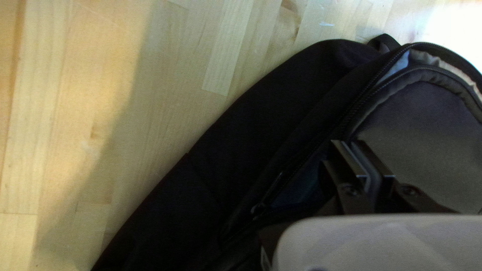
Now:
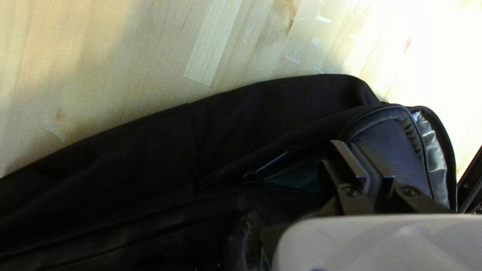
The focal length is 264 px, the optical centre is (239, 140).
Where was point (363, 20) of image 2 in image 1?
[364, 20]
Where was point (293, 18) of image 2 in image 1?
[298, 25]
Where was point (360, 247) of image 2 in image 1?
on the gripper
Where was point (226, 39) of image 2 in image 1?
[238, 51]
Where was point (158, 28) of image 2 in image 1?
[176, 47]
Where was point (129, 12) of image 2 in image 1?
[149, 35]
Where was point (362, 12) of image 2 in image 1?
[363, 14]
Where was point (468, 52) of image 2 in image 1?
[473, 41]
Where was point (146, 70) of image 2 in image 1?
[168, 86]
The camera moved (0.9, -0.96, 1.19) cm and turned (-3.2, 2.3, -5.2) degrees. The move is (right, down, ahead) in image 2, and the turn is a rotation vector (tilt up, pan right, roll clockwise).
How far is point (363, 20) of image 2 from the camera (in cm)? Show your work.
Match in image 1: (364, 20)
Lens distortion: small
Without the rotation = (364, 20) rotated by (3.2, -2.3, 5.2) degrees = (365, 16)
Parallax in y = 16 - 20 = -4 px, too small to triangulate
Depth ≈ 28.9 cm
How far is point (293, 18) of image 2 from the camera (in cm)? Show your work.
Match in image 1: (298, 25)
Lens distortion: small
Without the rotation = (298, 25) rotated by (3.2, -2.3, 5.2) degrees = (299, 14)
Parallax in x = 299 - 293 = 6 px, too small to triangulate
Depth ≈ 25.7 cm
